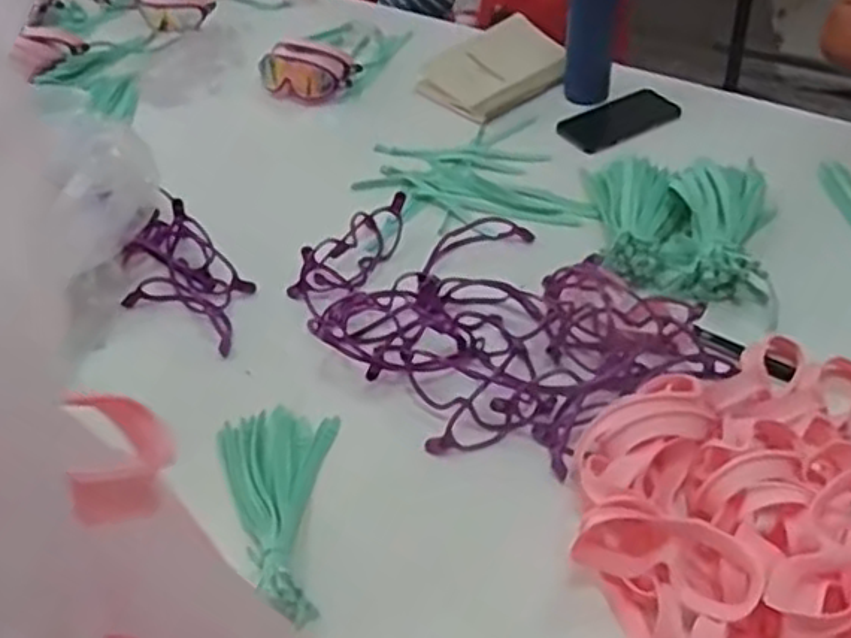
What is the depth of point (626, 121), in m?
1.210
